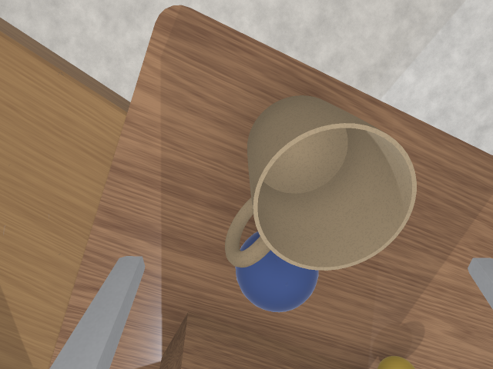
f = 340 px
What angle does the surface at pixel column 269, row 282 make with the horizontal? 25 deg
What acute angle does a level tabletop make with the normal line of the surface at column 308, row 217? 2 deg
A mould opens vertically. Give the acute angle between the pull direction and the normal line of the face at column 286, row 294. 7 deg
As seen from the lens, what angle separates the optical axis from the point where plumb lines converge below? 25 deg
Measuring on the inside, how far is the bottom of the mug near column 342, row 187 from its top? 88 mm
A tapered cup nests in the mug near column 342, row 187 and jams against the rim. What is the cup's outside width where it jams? 79 mm
